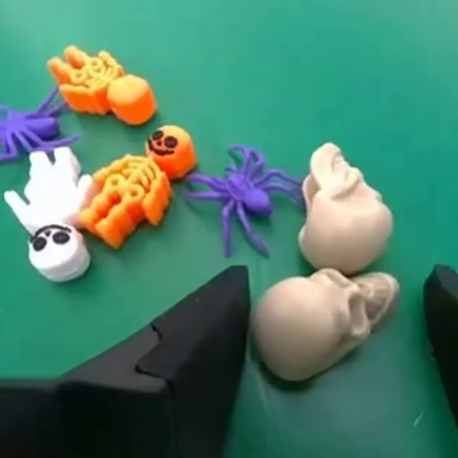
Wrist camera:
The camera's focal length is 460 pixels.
### Which side of the image, right or left, is nearer to the beige skull?
right

### Turned upside down, would this picture show the white skeleton on the gripper's left?
no

### Reading the image from its right edge, does the white skeleton come later than the beige skull?
yes

### If this picture were rotated 90 degrees counterclockwise, which of the beige skull or the white skeleton would be further left?
the white skeleton

